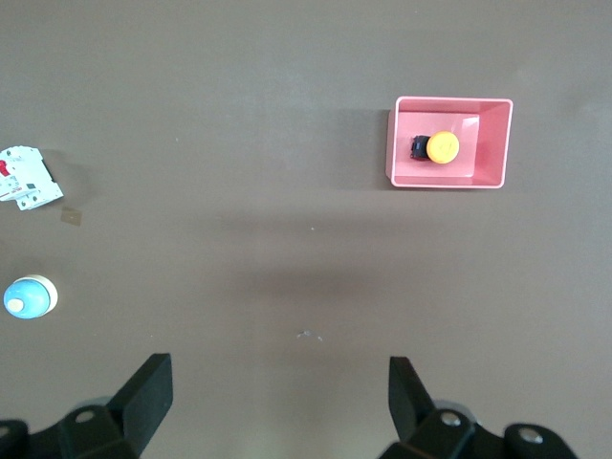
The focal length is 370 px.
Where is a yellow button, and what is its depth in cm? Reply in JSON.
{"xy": [443, 145], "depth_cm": 44.3}
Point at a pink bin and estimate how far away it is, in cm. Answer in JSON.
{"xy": [479, 121], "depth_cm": 51.2}
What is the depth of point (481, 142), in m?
0.510
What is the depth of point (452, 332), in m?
0.580
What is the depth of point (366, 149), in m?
0.522
